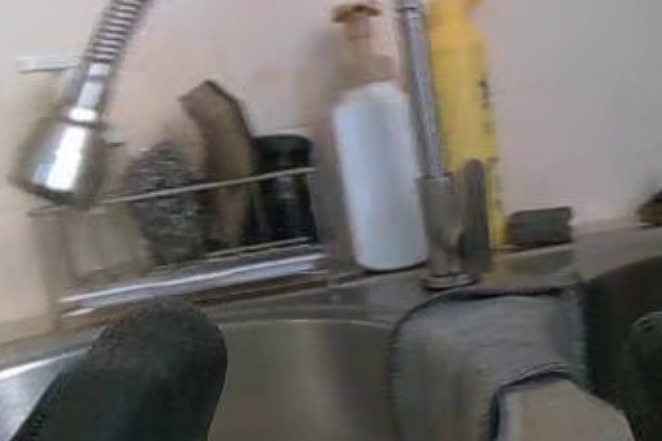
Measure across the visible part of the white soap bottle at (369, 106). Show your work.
Real span ≈ 19.2 cm
Endpoints: (354, 5), (394, 267)
Span in pixels = sqrt((394 - 354)^2 + (267 - 5)^2) = 265 px
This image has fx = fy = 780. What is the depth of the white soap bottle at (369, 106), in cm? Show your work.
Depth = focal length * real span / span in pixels = 780 * 19.2 / 265 = 56.5 cm
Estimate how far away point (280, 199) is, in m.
0.563
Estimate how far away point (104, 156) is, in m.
0.375
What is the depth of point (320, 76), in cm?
60.9
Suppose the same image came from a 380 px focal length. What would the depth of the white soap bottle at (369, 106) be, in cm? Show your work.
Depth = focal length * real span / span in pixels = 380 * 19.2 / 265 = 27.5 cm
